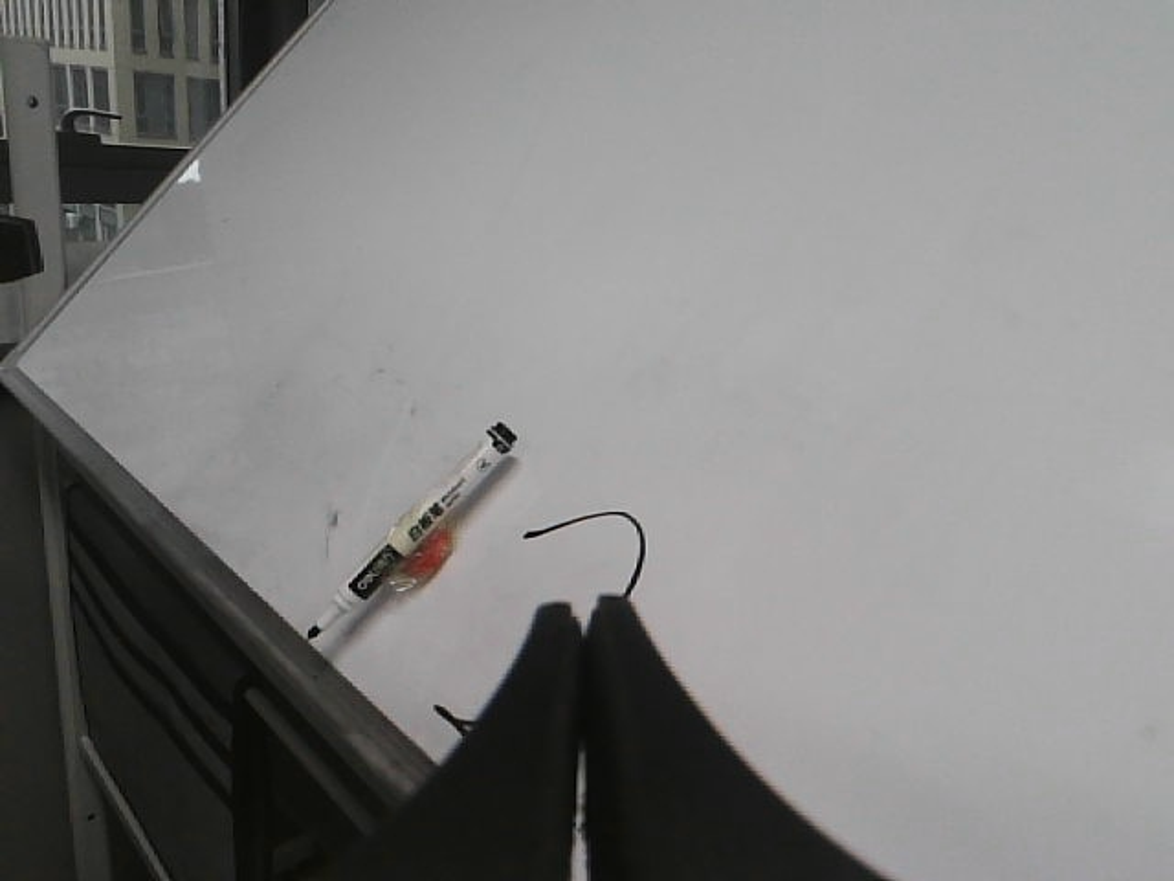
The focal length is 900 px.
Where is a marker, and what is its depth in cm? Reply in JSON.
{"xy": [433, 509], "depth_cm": 43.1}
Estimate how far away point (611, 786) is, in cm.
7.6
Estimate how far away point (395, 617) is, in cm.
43.6
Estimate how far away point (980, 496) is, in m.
0.324
